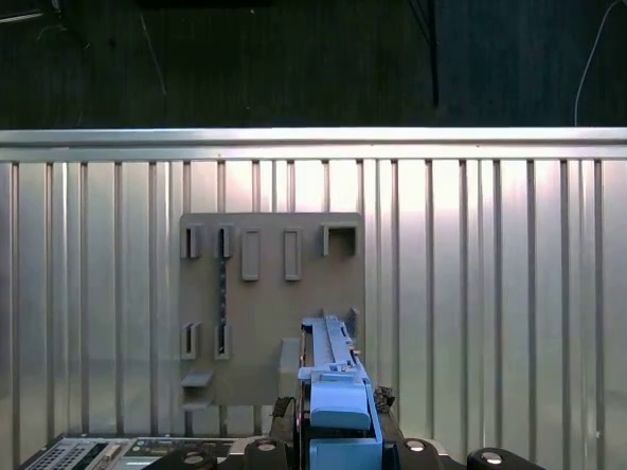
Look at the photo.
What is the distance between the grey holder plate at (269, 301) and the surface at (160, 37), measured point to point?
1.17 m
Which of the surface at (221, 74) and the grey holder plate at (269, 301) is at the greater distance from the camera?
the surface at (221, 74)
Out of the surface at (301, 80) and the surface at (380, 379), which one is the farther away?
the surface at (301, 80)
Give me the depth of the surface at (112, 82).
1.30 m
Quick sanity check: the surface at (160, 37) more than 0.73 m out from the camera?
yes
Range to the surface at (448, 89)?
1.32 m
